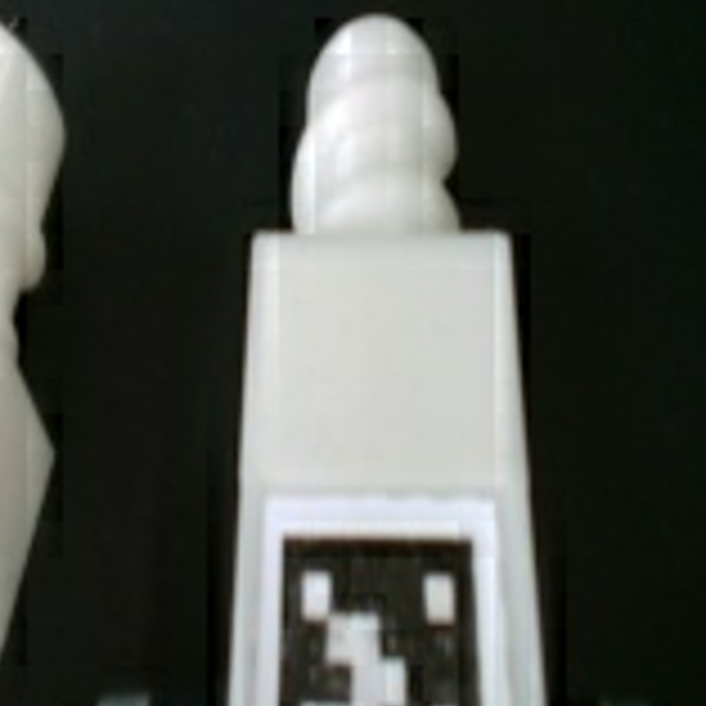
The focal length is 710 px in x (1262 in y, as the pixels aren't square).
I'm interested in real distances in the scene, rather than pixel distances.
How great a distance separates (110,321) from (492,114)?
6.9 centimetres

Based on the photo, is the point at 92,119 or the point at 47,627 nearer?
the point at 47,627

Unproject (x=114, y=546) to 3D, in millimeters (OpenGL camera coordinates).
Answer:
(-35, -16, -103)

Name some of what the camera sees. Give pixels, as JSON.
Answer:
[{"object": "white leg", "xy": [384, 415]}]

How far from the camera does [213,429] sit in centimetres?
10.9

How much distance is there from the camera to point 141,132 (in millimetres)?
126

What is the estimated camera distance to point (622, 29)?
13.5cm

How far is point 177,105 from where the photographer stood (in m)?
0.128

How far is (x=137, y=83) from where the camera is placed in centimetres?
12.9

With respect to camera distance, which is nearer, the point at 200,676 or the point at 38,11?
the point at 200,676

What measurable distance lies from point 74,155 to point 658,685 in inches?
4.13

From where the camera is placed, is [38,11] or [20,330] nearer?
[20,330]

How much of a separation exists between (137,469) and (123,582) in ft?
0.033

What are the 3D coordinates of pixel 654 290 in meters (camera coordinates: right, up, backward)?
(0.049, 0.006, -0.118)

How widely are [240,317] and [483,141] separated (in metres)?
0.046

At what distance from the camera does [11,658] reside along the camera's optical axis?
98 mm

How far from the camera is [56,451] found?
108 millimetres

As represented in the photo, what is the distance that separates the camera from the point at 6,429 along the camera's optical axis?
91mm
